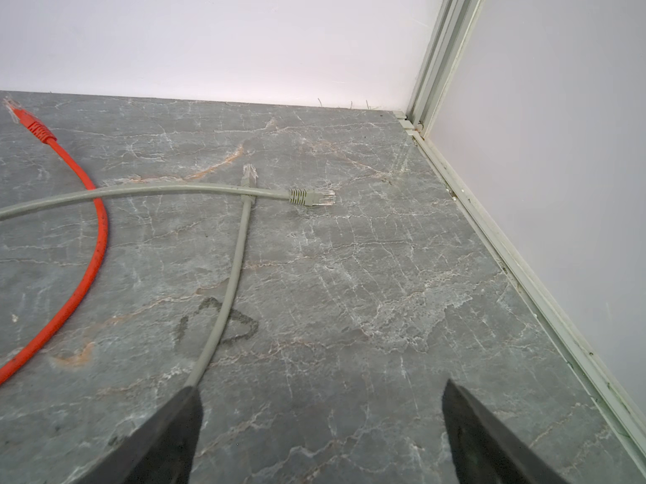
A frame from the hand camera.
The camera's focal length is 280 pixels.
A scan reads the image's pixels row by row starting from the top. Which does it reach first, the wall rail @ (526, 269) or the plug @ (23, 116)?
the plug

After mirroring the image horizontally, which of the two has the smaller x coordinate, the plug @ (23, 116) or the wall rail @ (526, 269)?
the wall rail

Someone named the side of the plug @ (23, 116) that the wall rail @ (526, 269) is on and got it wrong. Which side did they name, left or right?
left

If you crop this photo a little at a time from the bottom edge, which of the plug @ (23, 116) or the wall rail @ (526, 269) gets cut off first?
the wall rail

